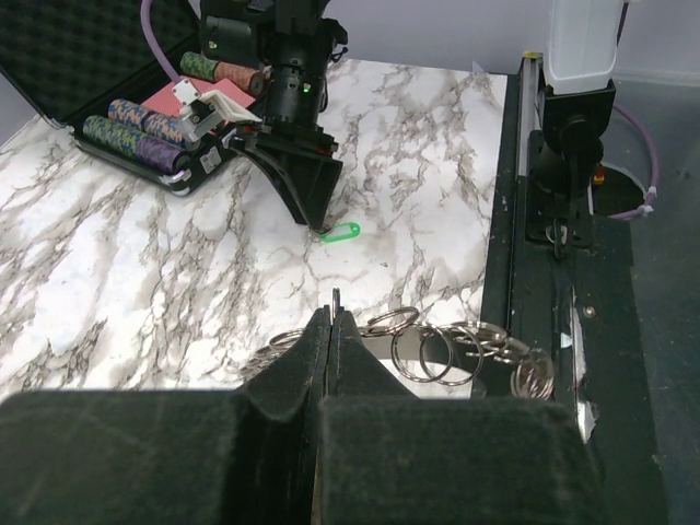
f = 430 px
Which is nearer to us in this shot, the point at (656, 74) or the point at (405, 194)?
the point at (405, 194)
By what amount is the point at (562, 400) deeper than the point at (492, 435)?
346 millimeters
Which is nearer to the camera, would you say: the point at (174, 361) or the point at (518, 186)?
the point at (174, 361)
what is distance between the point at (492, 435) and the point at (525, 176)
570 millimeters
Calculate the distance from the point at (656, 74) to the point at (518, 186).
351 millimeters
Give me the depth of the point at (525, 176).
546 millimeters
